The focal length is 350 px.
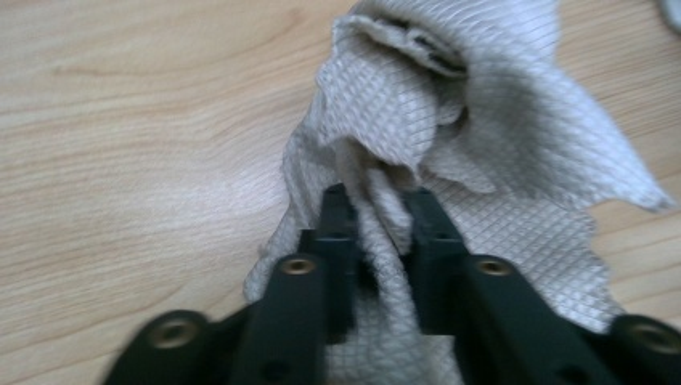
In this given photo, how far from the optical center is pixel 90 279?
11.1 centimetres

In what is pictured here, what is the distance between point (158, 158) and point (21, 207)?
0.048 metres

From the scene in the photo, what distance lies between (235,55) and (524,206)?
0.383 feet

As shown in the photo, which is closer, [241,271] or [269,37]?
[241,271]

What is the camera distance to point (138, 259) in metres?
0.113

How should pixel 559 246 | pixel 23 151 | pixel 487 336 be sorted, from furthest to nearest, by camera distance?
pixel 23 151 → pixel 559 246 → pixel 487 336

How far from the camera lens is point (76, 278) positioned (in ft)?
0.365

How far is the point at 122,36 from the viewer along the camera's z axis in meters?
0.140

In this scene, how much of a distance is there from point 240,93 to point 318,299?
9.6cm

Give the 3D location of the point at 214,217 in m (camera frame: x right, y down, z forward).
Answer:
(-0.043, 0.008, 0.117)

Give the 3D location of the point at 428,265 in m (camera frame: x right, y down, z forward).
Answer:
(0.019, 0.015, 0.074)

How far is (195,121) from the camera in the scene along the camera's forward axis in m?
0.128

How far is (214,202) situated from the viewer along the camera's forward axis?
119 mm

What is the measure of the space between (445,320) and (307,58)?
0.107m

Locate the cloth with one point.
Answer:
(482,137)

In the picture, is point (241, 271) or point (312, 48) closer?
point (241, 271)

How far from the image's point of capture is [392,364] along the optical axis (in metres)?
0.078

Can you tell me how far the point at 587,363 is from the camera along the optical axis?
47mm
